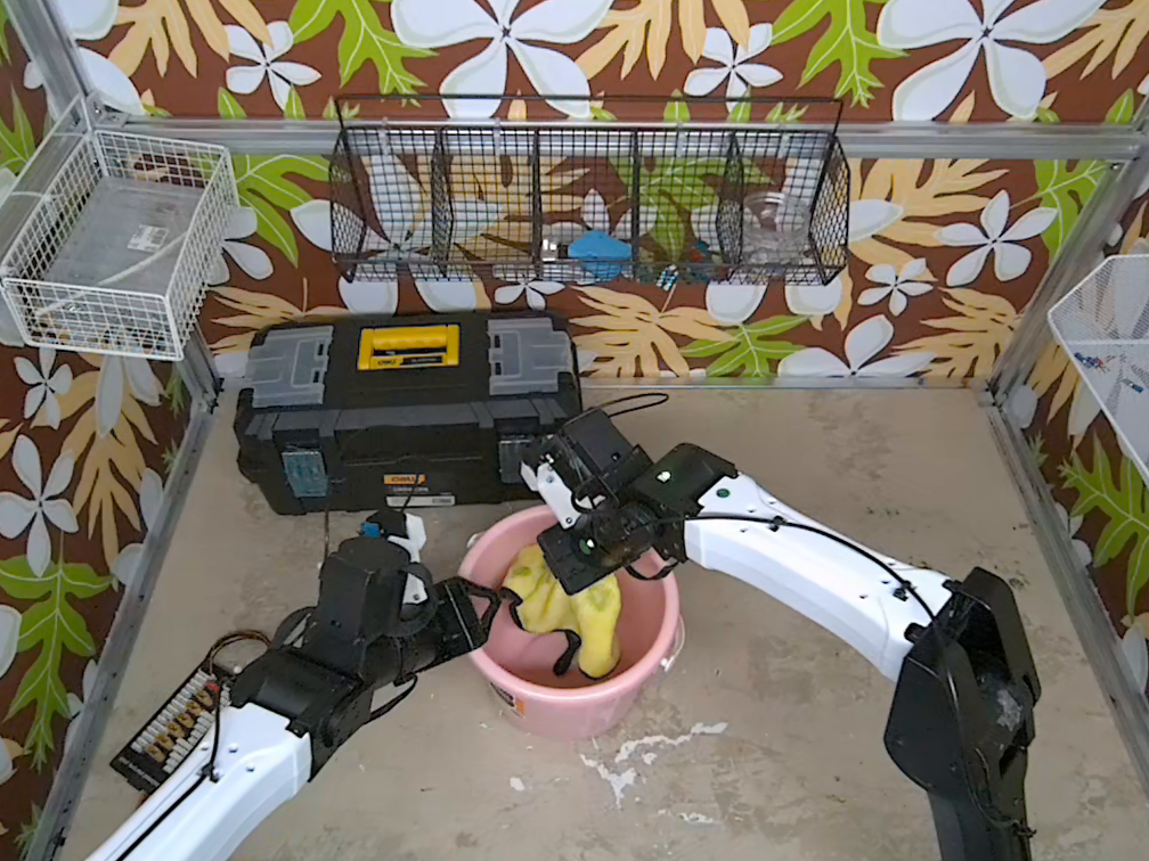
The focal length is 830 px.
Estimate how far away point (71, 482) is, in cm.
93.4
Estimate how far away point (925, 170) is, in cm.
100.6
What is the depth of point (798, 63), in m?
0.901
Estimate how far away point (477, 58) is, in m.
0.898
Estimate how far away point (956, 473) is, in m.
1.136
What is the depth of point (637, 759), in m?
0.884
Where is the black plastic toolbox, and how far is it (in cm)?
(389, 407), 96.6 cm
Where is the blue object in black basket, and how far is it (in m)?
(603, 253), 0.963 m
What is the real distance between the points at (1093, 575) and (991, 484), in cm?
16.5
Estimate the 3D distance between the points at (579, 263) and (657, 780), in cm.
56.8
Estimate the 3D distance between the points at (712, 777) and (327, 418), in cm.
57.6
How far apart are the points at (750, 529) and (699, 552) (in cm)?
4.7
